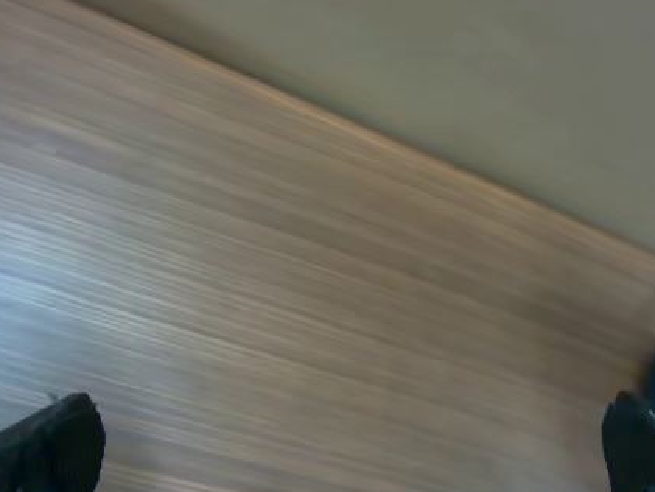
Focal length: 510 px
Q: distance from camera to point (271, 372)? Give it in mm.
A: That's 269 millimetres.
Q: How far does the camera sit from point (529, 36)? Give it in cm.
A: Somewhere near 26.4 centimetres.
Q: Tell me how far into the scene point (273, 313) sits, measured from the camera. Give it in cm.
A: 28.4 centimetres from the camera.
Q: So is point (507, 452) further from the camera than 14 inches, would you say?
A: no
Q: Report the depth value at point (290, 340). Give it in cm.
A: Roughly 27.9 centimetres from the viewpoint.
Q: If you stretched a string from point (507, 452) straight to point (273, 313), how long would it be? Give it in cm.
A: About 15.4 centimetres, straight-line.
